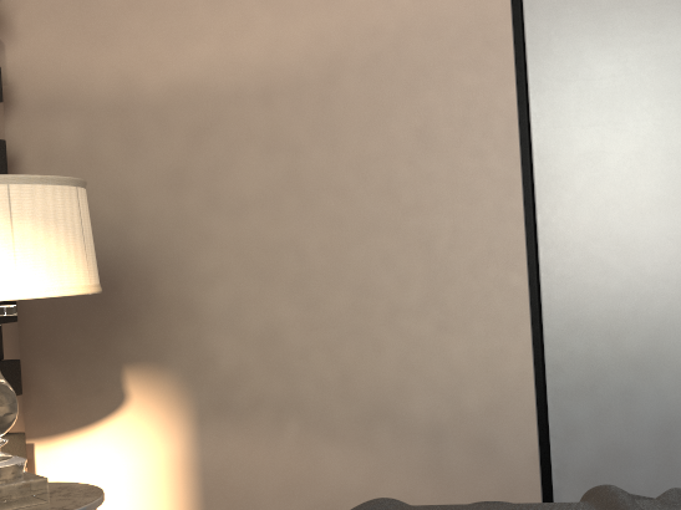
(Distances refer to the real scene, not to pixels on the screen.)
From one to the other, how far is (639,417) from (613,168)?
2.25ft

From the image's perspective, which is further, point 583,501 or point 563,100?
point 563,100

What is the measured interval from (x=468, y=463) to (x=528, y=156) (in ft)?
2.82

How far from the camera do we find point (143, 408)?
10.5 feet

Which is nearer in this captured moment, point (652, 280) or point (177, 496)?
point (652, 280)

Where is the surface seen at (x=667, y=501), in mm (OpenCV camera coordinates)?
(371, 282, 1208)

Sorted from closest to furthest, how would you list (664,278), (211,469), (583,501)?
1. (583,501)
2. (664,278)
3. (211,469)

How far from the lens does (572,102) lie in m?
2.95

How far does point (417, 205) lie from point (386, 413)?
1.91 ft

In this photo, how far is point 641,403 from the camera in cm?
291

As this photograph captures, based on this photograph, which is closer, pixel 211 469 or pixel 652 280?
pixel 652 280

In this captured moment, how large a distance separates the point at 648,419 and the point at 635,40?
3.40 ft

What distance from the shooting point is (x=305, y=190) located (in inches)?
122

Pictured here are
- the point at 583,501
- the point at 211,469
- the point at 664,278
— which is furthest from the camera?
the point at 211,469

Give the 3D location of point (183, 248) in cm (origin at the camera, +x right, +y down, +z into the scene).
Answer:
(-43, -2, 318)

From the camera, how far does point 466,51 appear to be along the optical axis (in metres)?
2.97

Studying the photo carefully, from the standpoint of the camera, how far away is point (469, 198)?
9.74 feet

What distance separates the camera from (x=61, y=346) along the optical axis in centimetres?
328

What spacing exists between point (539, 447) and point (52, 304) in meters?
1.45

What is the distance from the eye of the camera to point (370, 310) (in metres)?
3.04

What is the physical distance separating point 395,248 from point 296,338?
38 cm

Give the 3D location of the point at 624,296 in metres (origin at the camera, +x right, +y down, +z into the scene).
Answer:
(0.77, 0.11, 2.92)

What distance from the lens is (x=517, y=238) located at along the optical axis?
2938 millimetres
